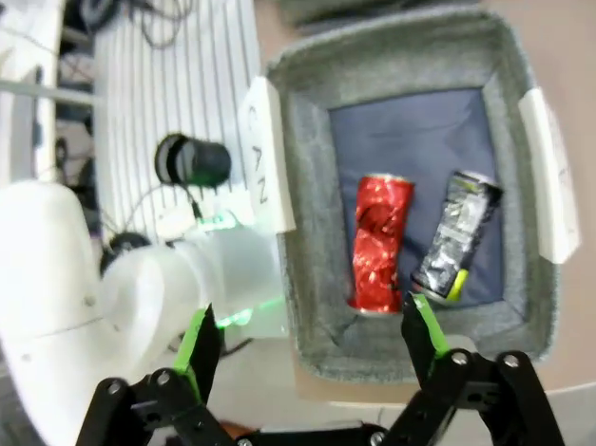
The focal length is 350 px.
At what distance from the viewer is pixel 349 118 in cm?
33.5

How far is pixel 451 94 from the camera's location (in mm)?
281

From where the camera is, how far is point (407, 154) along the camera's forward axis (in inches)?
12.27

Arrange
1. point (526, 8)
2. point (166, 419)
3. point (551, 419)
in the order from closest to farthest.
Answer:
point (551, 419) → point (166, 419) → point (526, 8)

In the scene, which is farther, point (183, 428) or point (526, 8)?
point (526, 8)

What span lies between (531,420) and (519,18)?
0.33m

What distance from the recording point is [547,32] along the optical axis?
22.0 centimetres

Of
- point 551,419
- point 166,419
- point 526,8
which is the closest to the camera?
point 551,419

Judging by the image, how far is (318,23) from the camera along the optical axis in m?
0.33

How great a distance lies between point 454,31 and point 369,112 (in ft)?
0.38

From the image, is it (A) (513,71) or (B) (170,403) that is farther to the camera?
(A) (513,71)

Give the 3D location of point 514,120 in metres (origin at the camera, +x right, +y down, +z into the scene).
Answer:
(0.188, -0.089, 0.250)

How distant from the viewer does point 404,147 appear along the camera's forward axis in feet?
1.02

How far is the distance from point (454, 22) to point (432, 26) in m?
0.02

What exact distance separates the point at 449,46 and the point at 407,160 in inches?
4.52

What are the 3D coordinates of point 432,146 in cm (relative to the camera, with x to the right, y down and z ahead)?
(12.4, -7.1, 29.8)

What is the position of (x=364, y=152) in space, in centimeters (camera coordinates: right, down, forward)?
(6.6, -7.0, 33.3)

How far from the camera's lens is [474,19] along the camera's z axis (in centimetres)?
22.5

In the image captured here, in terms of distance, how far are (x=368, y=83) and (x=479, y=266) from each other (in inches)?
7.97

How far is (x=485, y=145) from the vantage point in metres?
0.28

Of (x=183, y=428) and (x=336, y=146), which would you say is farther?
(x=336, y=146)

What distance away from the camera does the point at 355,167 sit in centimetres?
33.8

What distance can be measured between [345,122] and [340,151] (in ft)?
0.10
